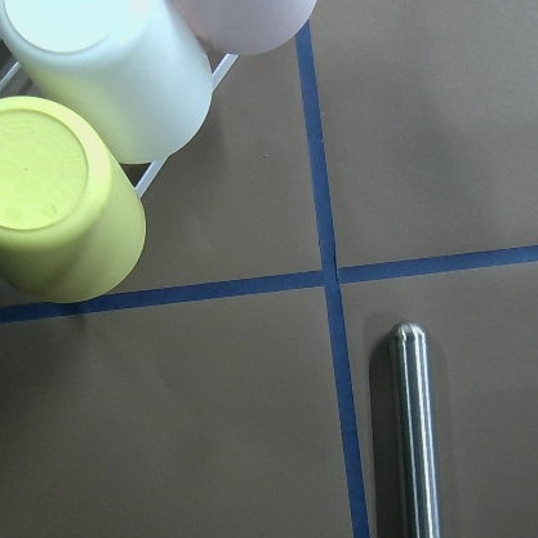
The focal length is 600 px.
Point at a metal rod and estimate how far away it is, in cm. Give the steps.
Location: (408, 342)
Endpoints: (404, 472), (436, 470)
Size in the image = √((436 − 404)² + (472 − 470)²) = 32 px
Real size ≈ 1.9 cm
Distance = focal length × real size ÷ size in the image = 600 × 1.9 ÷ 32 = 35.6 cm
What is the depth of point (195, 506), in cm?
36.5
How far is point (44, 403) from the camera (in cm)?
36.5
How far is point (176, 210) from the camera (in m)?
0.369
